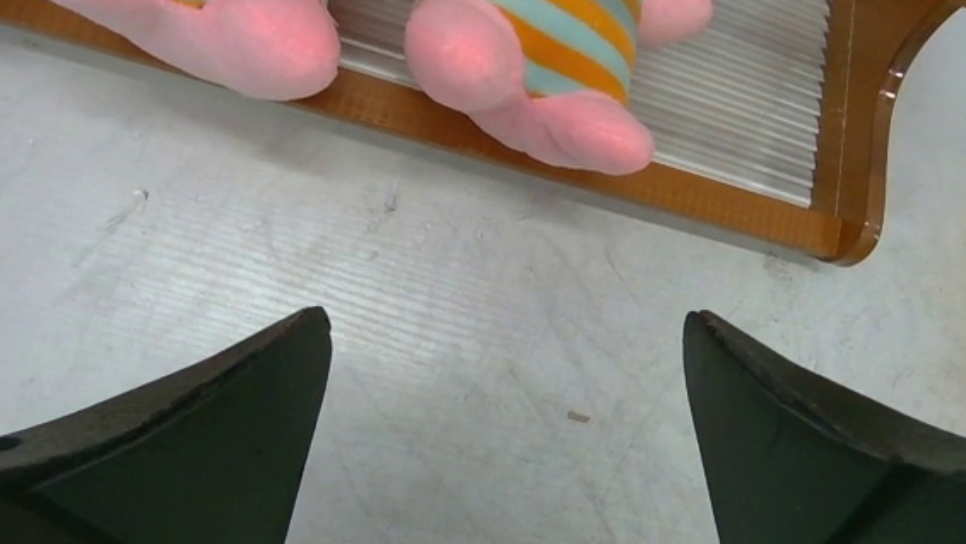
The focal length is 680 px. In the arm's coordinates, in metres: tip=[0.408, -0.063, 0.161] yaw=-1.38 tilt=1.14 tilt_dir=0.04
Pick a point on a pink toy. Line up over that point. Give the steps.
Pink toy: at (532, 16)
Going straight down, the gripper lands at: (421, 359)
Gap right in the image ~ 0.018 m
Gap up in the image ~ 0.104 m
Image right, in the arm's axes = (cos(yaw), sin(yaw)) = (cos(-1.38), sin(-1.38)) = (0.190, -0.982)
Image up, in the arm's axes = (-sin(yaw), cos(yaw)) = (0.982, 0.190)
Move = gap right * image right + gap up * image up = 0.018 * (0.190, -0.982) + 0.104 * (0.982, 0.190) = (0.106, 0.002) m
New position = tip + move = (0.408, -0.063) + (0.106, 0.002) = (0.514, -0.061) m
Length of the move = sqrt(0.106**2 + 0.002**2) = 0.106 m
Lined up before the move (within 0.02 m)? 0.106 >= 0.02, so no
